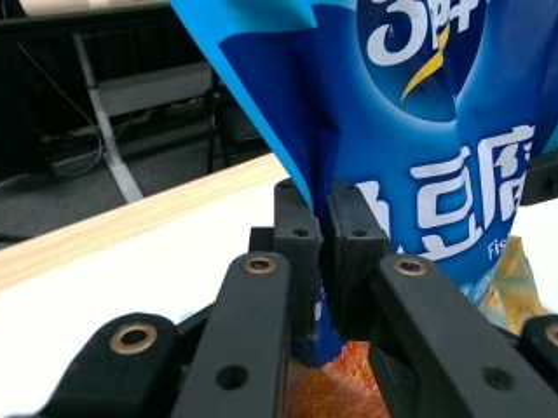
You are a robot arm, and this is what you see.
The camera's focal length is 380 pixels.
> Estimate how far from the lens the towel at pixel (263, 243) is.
No towel in view, so I can't say.
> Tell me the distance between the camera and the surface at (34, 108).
1.744 m
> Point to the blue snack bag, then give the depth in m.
(408, 131), 0.122 m
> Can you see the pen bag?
no
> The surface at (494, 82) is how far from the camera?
0.128 m
